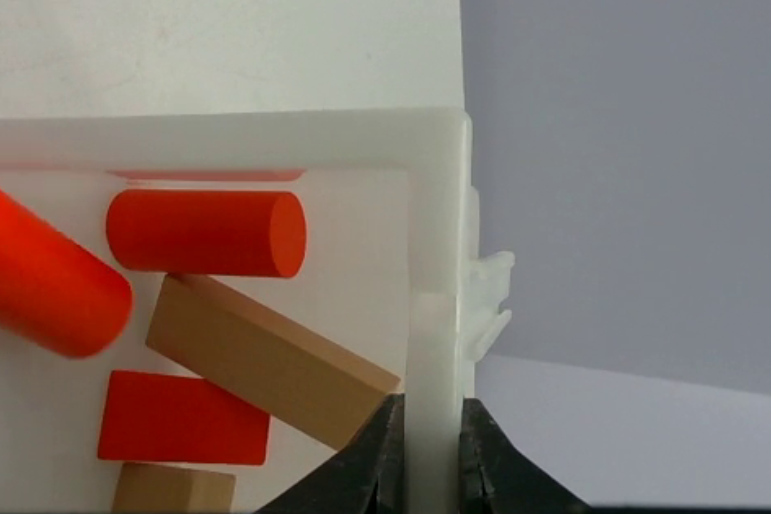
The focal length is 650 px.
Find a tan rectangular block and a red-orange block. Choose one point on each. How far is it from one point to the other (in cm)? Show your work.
Tan rectangular block: at (237, 343), depth ≈ 18.8 cm
Red-orange block: at (162, 416), depth ≈ 19.1 cm
Offset in the image plane ≈ 3.2 cm
Depth offset = 19.1 - 18.8 = 0.3 cm
Straight-line distance = √(offset in the image plane² + depth offset²) = √(3.2² + 0.3²) = 3.2 cm
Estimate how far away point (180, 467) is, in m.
0.197
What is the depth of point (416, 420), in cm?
12.0
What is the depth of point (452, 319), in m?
0.120
